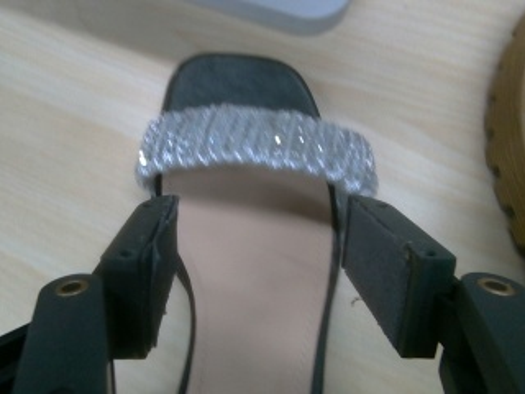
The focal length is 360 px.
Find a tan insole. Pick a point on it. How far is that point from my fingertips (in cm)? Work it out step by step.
Where the fingertips would meet: pixel (257, 217), depth ~ 11.2 cm
Tan insole: pixel (271, 312), depth ~ 14.5 cm
Ahead = object depth - fingertip depth = 14.5 - 11.2 = 3.3 cm
Right of the fingertips ~ 0.8 cm
Down from the fingertips ~ 4.0 cm
Straight-line distance = sqrt(ahead**2 + right**2 + down**2) = sqrt(3.3**2 + 0.8**2 + 4.0**2) = 5.2 cm
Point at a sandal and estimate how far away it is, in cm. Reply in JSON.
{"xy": [255, 235], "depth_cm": 15.5}
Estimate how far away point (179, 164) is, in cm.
13.6
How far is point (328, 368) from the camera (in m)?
0.15
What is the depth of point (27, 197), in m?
0.18
